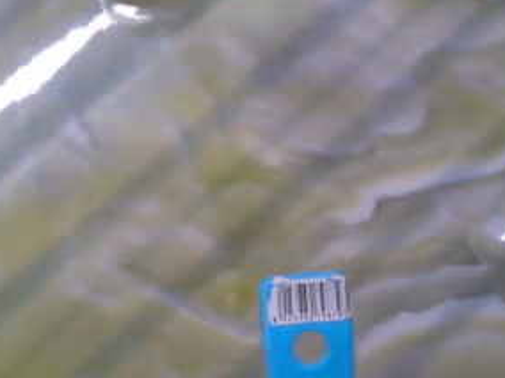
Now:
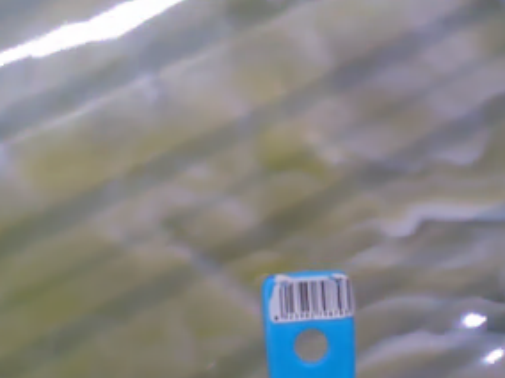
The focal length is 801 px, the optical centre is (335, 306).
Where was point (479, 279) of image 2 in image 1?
[448, 246]
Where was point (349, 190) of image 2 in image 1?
[299, 190]
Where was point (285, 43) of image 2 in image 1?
[201, 57]
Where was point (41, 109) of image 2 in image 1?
out of view
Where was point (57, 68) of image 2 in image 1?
out of view
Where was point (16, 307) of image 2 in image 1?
out of view
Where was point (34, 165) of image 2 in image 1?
out of view
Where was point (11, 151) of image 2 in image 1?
out of view
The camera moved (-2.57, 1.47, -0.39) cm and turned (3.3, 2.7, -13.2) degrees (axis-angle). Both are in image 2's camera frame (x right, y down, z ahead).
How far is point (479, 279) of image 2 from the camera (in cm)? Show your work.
Match in image 1: (448, 246)
Lens distortion: small
Without the rotation = (448, 246) rotated by (-3.3, -2.7, 13.2) degrees = (415, 315)
Parallax in x = 415 − 479 = -64 px
Pixels from centre = 415 − 335 = 80 px
Depth = (focal length × move right − pixels from centre × move ahead) / parallax = (801 × (-2.57) − 80 × (-0.39)) / (-64) = (-2058.57 − (-31.2)) / (-64) = -2027.37 / (-64) = 31.7 cm
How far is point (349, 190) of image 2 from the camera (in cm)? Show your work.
Match in image 1: (299, 190)
Lens distortion: small
Without the rotation = (299, 190) rotated by (-3.3, -2.7, 13.2) degrees = (284, 227)
Parallax in x = 284 − 349 = -65 px
Pixels from centre = 284 − 335 = -51 px
Depth = (focal length × move right − pixels from centre × move ahead) / parallax = (801 × (-2.57) − (-51) × (-0.39)) / (-65) = (-2058.57 − 19.89) / (-65) = -2078.46 / (-65) = 32.0 cm
